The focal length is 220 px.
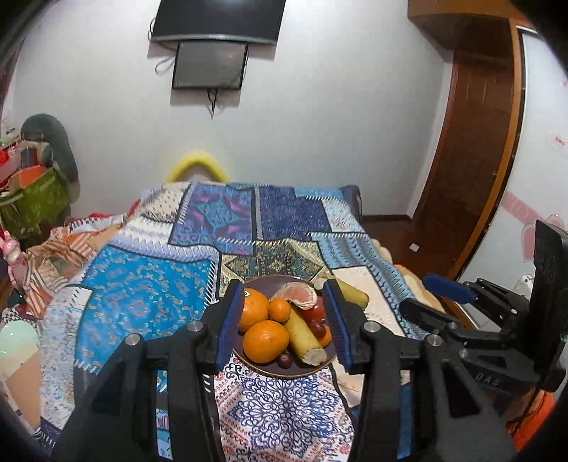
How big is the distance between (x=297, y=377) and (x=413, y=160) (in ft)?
7.077

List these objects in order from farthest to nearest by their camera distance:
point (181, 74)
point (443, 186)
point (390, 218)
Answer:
point (390, 218), point (443, 186), point (181, 74)

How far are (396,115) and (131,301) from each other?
1.985 metres

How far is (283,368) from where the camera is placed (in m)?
0.257

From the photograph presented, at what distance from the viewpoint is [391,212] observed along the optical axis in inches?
82.39

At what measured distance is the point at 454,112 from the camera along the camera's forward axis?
4.527 feet

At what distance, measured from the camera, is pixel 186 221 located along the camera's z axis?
0.483 meters

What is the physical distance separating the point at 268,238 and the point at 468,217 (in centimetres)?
190.3

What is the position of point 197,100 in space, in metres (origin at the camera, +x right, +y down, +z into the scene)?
(-0.507, -0.742, 1.029)

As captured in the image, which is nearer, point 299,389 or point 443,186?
point 299,389

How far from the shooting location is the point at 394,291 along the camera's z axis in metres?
0.430

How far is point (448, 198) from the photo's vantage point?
1.633 metres

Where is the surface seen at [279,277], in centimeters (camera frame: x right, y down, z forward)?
(-1.0, 9.0, 39.6)

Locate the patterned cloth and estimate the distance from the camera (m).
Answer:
(149, 284), 0.317 m

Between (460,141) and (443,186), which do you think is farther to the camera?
(443,186)

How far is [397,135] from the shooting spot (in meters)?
1.581

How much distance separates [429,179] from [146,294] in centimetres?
235.7

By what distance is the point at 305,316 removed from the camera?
312 mm
